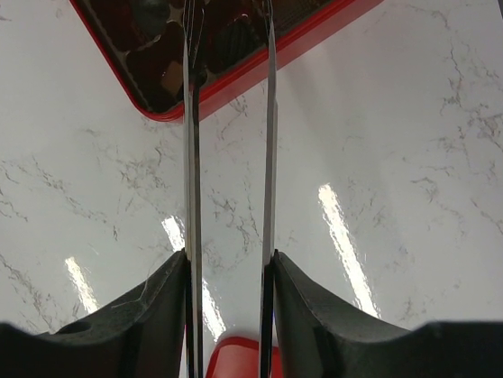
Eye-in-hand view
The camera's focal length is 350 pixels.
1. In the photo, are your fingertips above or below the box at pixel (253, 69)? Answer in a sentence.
In the photo, the fingertips are below the box at pixel (253, 69).
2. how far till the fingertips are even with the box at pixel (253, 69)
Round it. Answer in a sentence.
Projected onto the approach axis, the distance from the fingertips to the box at pixel (253, 69) comes to 11 cm.
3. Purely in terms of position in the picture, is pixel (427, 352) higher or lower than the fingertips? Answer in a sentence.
In the picture, pixel (427, 352) appears lower than the fingertips.
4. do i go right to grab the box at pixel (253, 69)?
Yes.
